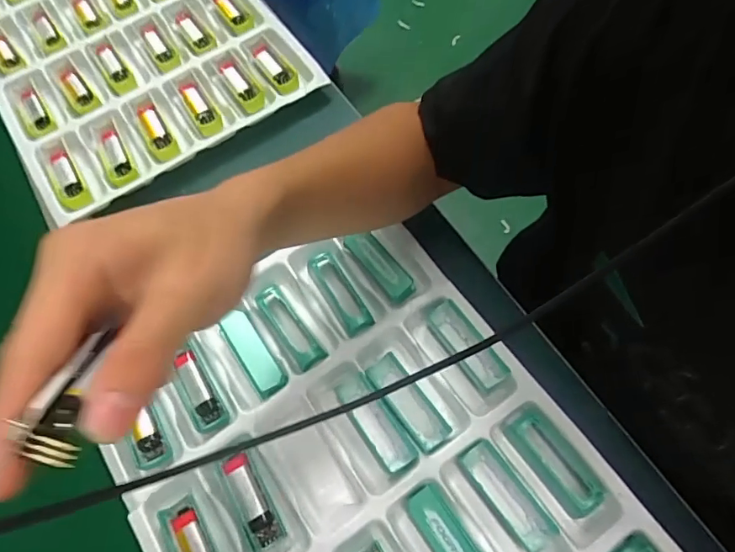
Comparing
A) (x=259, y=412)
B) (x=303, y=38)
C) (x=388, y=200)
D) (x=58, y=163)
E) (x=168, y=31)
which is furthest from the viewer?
(x=303, y=38)

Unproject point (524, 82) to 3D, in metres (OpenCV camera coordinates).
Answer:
(0.090, -0.111, 0.285)

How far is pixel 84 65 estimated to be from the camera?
0.565 metres

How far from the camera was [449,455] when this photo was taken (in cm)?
38.1

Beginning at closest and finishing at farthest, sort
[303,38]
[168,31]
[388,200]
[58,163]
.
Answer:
[388,200]
[58,163]
[168,31]
[303,38]

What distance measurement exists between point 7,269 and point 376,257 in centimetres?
66.7

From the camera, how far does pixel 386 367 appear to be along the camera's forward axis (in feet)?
1.362

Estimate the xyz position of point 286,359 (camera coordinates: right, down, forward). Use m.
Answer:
(-0.069, 0.071, 0.423)

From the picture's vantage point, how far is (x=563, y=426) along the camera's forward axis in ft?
1.266

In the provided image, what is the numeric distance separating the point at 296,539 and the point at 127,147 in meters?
0.405

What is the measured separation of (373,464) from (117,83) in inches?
19.20

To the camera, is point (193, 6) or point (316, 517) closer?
point (316, 517)

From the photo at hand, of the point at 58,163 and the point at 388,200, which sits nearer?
the point at 388,200

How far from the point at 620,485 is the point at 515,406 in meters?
0.090

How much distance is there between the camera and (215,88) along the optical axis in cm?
54.7

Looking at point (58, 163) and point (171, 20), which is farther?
point (171, 20)

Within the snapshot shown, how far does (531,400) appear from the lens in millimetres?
393

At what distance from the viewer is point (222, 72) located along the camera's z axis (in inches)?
21.81

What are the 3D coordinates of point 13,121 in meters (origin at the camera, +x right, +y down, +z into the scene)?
(-0.382, -0.166, 0.535)

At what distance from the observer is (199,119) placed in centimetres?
52.9

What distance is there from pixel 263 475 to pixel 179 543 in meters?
0.075

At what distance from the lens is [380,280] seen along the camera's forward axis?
437mm
